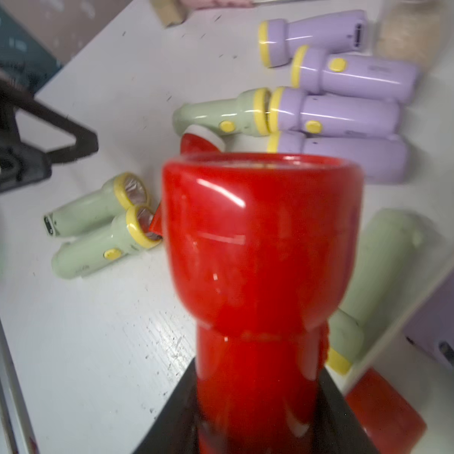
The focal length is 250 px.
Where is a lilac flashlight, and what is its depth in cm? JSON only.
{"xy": [335, 30], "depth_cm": 28.4}
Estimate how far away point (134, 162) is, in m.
0.347
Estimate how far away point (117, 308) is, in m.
0.276
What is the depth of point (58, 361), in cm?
27.5
